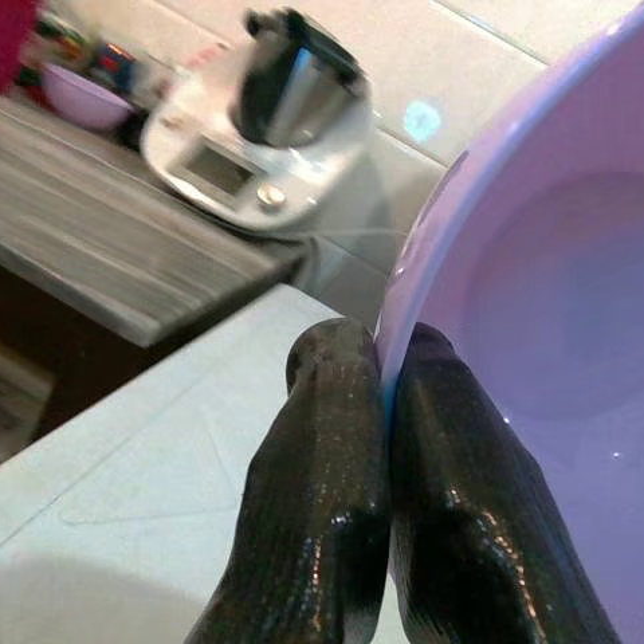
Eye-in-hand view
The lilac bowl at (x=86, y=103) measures 2.9 in across.
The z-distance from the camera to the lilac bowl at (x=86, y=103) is 35.5 in.
